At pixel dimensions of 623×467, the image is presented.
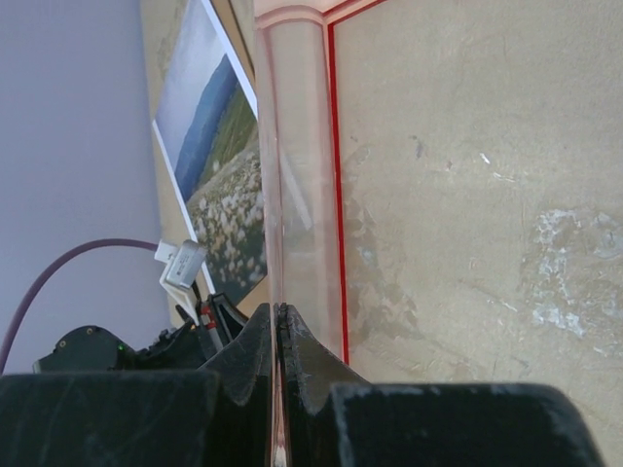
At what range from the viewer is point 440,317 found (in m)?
0.332

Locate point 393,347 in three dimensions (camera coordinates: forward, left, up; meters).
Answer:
(0.375, -0.072, -0.101)

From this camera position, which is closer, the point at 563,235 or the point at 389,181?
the point at 563,235

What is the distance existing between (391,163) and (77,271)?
2.156ft

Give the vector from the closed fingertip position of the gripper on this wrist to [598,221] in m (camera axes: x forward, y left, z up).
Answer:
(0.094, -0.169, 0.035)

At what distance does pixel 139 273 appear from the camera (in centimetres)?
83.0

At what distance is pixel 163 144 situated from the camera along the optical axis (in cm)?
73.8

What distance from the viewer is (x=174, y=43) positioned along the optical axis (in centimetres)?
65.9

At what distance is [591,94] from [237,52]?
0.388 meters

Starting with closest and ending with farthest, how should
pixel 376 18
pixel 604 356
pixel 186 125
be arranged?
pixel 604 356 < pixel 376 18 < pixel 186 125

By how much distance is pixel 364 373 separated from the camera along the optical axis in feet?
1.351

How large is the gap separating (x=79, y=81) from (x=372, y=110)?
61.4cm

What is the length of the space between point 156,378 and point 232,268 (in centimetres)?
57.3

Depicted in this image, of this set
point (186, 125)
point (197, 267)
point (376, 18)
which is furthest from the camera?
point (186, 125)

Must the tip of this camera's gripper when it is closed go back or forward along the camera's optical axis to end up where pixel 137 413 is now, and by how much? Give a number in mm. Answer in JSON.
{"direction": "back", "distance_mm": 117}

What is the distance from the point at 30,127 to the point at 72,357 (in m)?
0.552

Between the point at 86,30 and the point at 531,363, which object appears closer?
the point at 531,363

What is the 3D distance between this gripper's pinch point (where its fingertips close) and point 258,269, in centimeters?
39.1

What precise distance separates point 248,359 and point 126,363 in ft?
0.948

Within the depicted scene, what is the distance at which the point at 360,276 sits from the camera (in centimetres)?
39.6

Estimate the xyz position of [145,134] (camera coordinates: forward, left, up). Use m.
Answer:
(0.806, 0.325, 0.193)

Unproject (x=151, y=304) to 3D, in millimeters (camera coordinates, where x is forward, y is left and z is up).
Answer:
(853, 332, -146)

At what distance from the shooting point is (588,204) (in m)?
0.244

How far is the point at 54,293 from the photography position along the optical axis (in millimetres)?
734

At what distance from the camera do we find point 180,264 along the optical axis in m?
0.373

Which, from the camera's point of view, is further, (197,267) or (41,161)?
(41,161)

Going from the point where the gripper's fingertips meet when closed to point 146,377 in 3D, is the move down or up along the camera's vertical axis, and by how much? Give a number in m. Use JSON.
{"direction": "up", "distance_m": 0.017}
